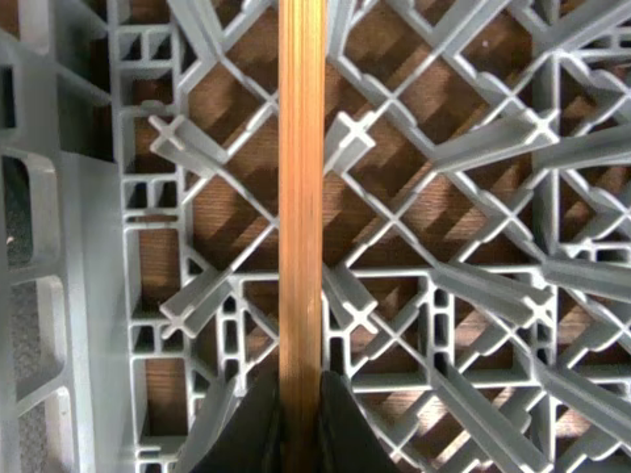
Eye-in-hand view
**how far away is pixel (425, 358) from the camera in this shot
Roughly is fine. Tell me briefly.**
The range from the camera to pixel (425, 358) is 0.20 m.

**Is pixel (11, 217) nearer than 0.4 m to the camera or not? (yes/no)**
Yes

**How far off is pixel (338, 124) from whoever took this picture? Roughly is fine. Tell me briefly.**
Pixel (338, 124) has a depth from the camera of 0.12 m.

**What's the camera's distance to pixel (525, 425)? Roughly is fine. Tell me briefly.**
Looking through the camera, pixel (525, 425) is about 0.20 m away.

